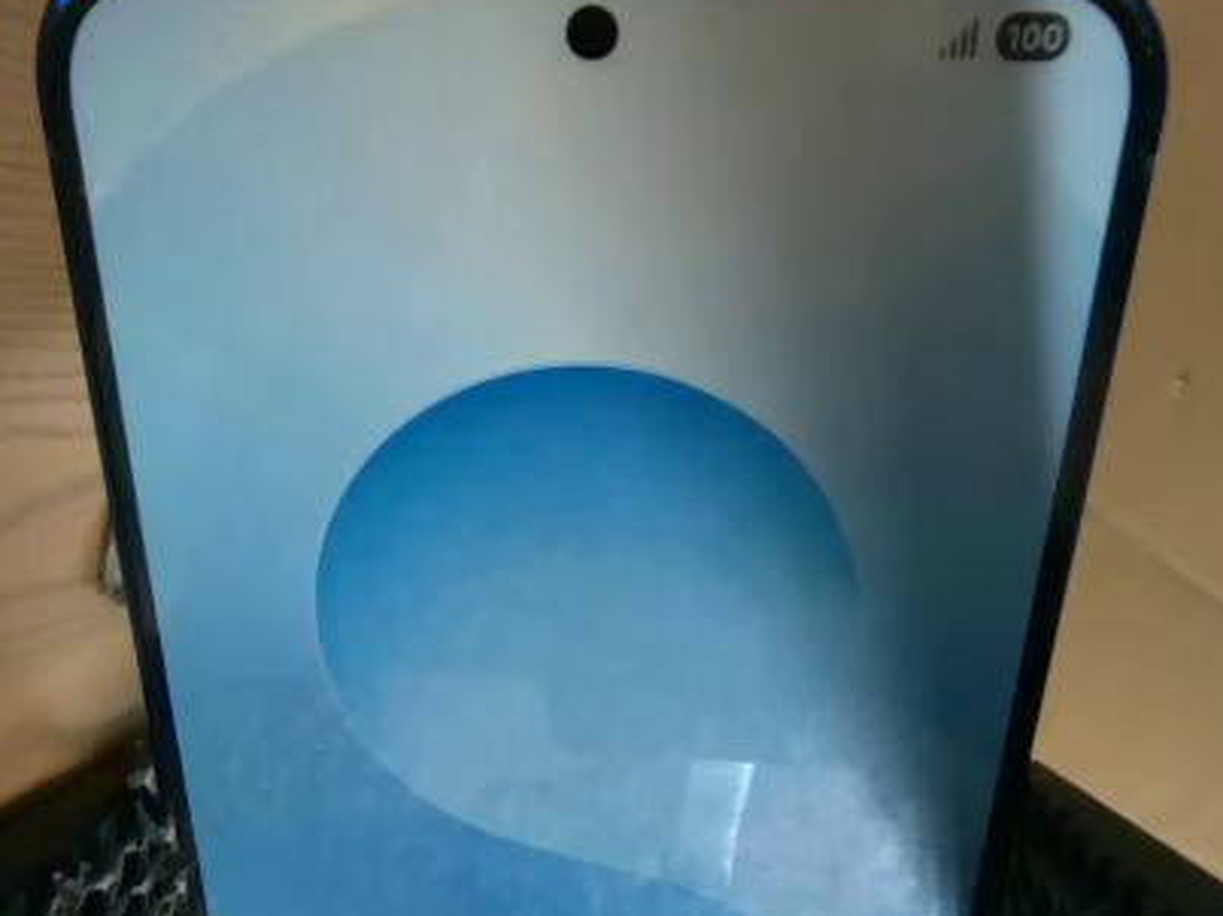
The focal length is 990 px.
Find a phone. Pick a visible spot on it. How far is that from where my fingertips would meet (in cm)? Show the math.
Where the fingertips would meet: at (580, 811), depth ≈ 9.5 cm
Phone: at (599, 250), depth ≈ 7.1 cm
Ahead = object depth - fingertip depth = 7.1 - 9.5 = -2.4 cm
Right of the fingertips ≈ 0.2 cm
Down from the fingertips ≈ -4.9 cm
Total distance = sqrt(ahead^2 + right^2 + down^2) = sqrt((-2.4)^2 + 0.2^2 + (-4.9)^2) = 5.5 cm
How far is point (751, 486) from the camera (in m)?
0.08
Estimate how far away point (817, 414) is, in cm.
7.4
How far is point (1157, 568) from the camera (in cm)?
77.0
